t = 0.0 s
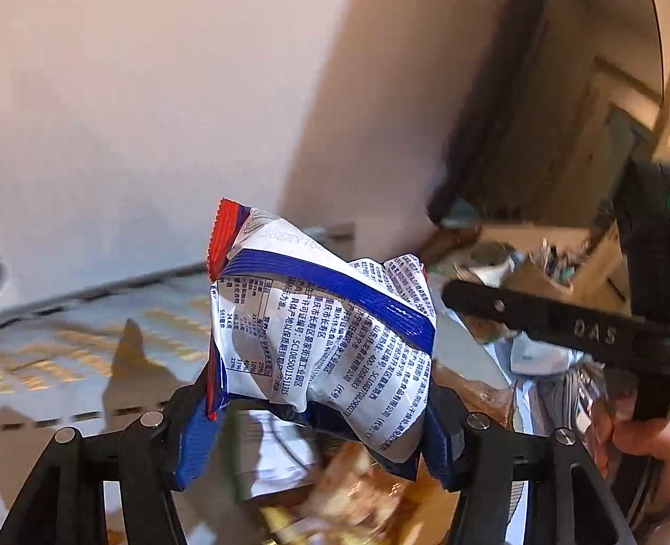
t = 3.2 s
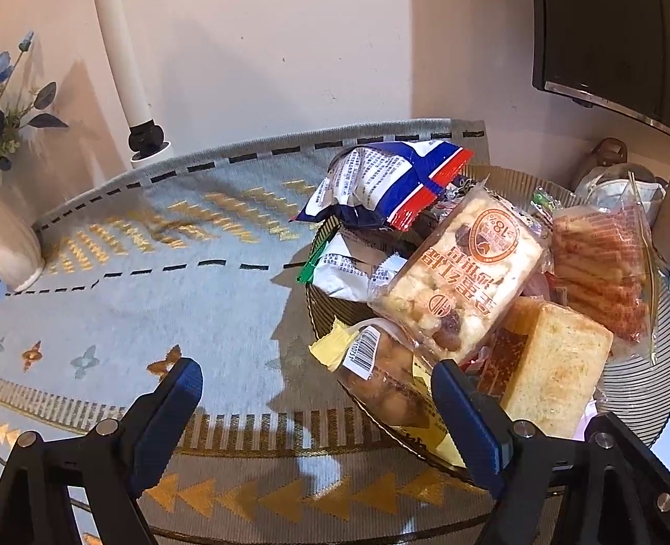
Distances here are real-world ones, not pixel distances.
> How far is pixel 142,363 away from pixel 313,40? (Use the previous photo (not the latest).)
about 0.295 metres
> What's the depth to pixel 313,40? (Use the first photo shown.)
about 0.192 metres
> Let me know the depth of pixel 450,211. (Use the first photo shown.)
about 0.246 metres
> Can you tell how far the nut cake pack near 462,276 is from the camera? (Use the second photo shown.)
about 0.135 metres
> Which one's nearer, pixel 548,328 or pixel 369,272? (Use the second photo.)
pixel 548,328
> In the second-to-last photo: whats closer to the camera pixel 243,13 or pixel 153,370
pixel 243,13
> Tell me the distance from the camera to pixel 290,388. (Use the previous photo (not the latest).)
about 0.086 metres
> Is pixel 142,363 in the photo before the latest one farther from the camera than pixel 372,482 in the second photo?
yes
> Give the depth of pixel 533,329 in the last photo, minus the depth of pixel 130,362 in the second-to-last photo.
-0.105 metres
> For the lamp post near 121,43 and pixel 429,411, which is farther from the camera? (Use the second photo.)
the lamp post near 121,43
